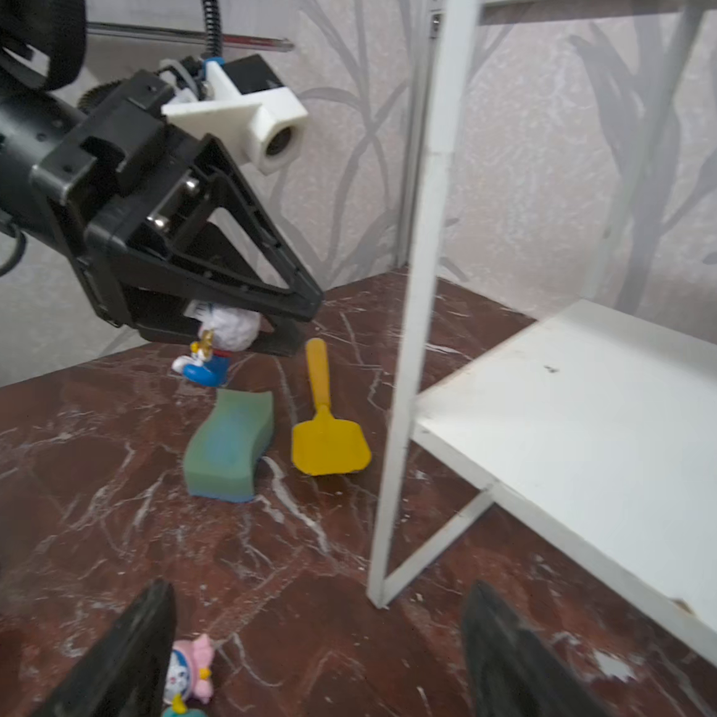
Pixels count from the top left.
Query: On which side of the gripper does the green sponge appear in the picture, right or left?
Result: left
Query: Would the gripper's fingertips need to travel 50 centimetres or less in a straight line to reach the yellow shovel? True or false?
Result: true
